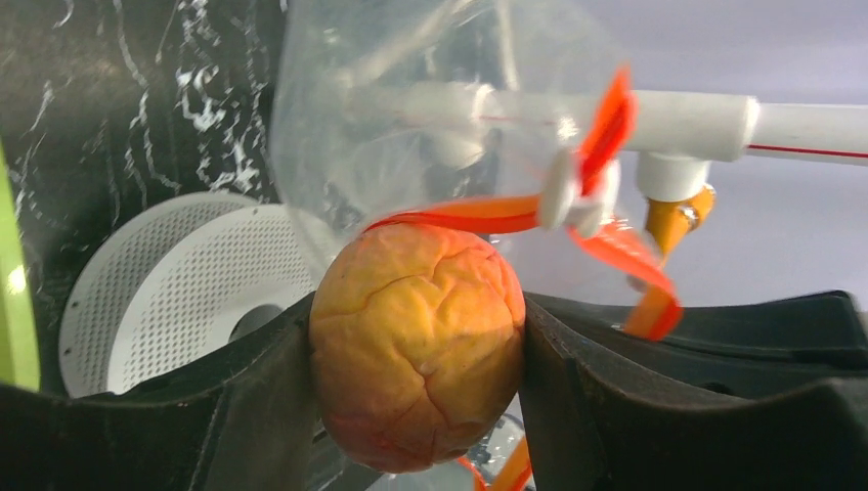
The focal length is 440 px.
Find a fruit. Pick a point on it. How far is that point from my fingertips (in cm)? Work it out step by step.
Where the fingertips would meet: at (418, 302), depth ≈ 14.9 cm
Fruit: at (417, 311), depth ≈ 10.8 cm
Ahead = object depth - fingertip depth = 10.8 - 14.9 = -4.1 cm
Right of the fingertips ≈ 0.0 cm
Down from the fingertips ≈ -0.3 cm
Distance = sqrt(ahead^2 + right^2 + down^2) = sqrt((-4.1)^2 + 0.0^2 + (-0.3)^2) = 4.1 cm
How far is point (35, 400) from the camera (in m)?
0.04
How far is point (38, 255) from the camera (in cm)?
25.1
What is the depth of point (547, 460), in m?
0.10
